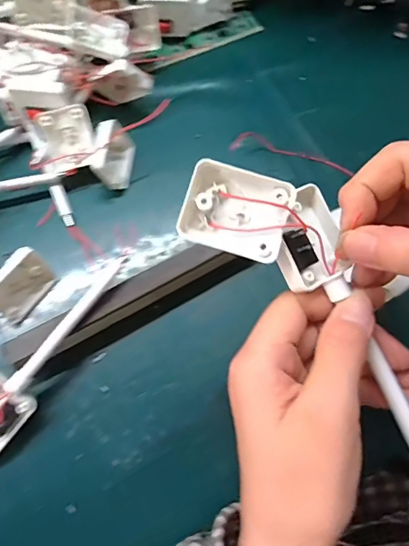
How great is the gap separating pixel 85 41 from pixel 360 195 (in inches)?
10.95

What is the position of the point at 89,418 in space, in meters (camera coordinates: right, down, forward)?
(-0.079, 0.098, 0.301)

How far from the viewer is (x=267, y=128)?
0.396 m

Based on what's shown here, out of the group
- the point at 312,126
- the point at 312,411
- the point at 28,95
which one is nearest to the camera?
the point at 312,411

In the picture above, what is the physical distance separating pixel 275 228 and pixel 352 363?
0.219 feet

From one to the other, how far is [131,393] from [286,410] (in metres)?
0.151

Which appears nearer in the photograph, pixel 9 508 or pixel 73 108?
pixel 9 508

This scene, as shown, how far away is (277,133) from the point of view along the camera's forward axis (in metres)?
0.395

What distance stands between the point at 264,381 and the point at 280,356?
0.047 feet

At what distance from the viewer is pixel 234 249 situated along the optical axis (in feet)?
0.660

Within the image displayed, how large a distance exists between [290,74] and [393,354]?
1.028 feet

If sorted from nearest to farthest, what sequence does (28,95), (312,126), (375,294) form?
(375,294) → (28,95) → (312,126)

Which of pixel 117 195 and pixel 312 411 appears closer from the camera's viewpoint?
pixel 312 411

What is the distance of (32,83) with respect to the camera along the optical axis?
339mm

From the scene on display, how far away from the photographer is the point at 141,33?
1.263 ft

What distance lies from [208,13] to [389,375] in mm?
375

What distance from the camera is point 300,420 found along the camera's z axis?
182mm

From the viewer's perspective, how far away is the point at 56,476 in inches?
11.26

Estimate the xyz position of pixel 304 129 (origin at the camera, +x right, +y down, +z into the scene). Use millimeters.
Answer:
(91, -131, 398)

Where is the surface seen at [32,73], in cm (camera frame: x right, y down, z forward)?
(-14.0, -16.2, 33.9)

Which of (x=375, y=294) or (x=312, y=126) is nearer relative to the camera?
(x=375, y=294)

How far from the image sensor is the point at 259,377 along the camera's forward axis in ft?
0.645

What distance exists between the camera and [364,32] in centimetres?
44.9
